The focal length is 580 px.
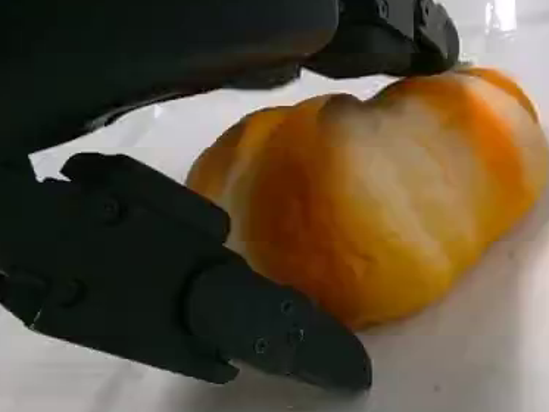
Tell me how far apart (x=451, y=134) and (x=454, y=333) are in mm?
48

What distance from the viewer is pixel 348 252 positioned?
0.129m

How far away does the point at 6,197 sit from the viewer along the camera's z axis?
0.080m

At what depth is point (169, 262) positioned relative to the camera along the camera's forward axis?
0.310 feet

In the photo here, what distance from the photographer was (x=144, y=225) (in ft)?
0.301

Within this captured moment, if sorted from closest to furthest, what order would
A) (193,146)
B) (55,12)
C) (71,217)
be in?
(55,12) → (71,217) → (193,146)

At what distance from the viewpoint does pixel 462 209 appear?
5.38 inches

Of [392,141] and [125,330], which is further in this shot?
[392,141]

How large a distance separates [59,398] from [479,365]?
0.116 metres

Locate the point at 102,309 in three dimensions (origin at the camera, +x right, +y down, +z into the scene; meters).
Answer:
(-0.025, 0.015, 0.088)

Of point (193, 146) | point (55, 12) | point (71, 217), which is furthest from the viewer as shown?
point (193, 146)

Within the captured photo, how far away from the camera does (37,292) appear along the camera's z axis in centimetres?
8.4

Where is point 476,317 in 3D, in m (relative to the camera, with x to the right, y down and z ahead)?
(0.049, 0.027, 0.136)

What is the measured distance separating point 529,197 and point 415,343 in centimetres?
4.9

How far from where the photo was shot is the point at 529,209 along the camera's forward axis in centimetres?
14.9

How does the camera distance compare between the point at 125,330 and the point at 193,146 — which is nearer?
the point at 125,330

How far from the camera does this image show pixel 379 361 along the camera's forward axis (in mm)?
138

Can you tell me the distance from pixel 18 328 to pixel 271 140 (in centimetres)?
12.0

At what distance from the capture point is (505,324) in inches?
5.18

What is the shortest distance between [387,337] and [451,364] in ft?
0.059

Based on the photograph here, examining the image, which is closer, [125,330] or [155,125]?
[125,330]

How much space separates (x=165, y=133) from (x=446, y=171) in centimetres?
17.5

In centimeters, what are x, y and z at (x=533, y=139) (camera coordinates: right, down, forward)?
(6.9, -1.8, 14.8)
